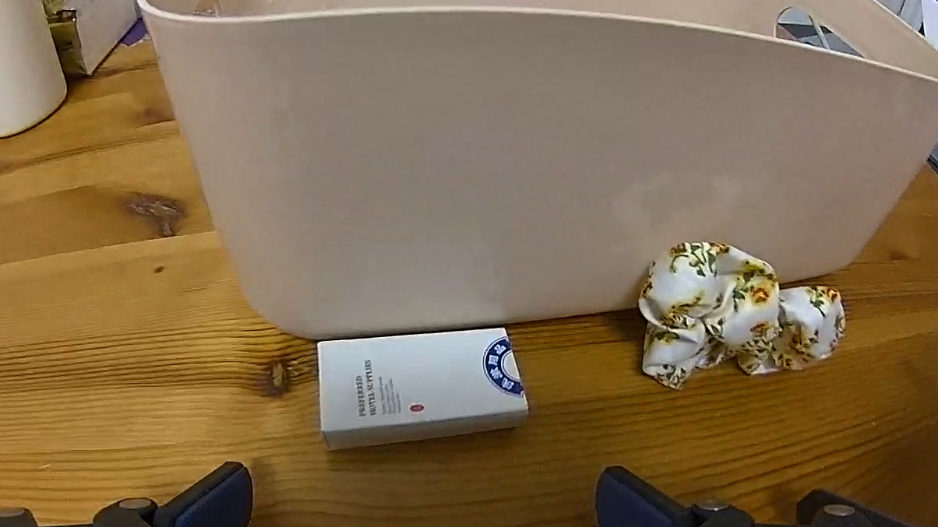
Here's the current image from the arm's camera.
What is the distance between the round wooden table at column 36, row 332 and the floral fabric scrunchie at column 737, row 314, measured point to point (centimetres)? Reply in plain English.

Just about 24.6 centimetres.

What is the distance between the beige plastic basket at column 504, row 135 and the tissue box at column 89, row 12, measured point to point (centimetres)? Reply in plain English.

Just about 34.9 centimetres.

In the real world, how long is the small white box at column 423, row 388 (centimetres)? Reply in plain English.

I'd guess 5.9 centimetres.

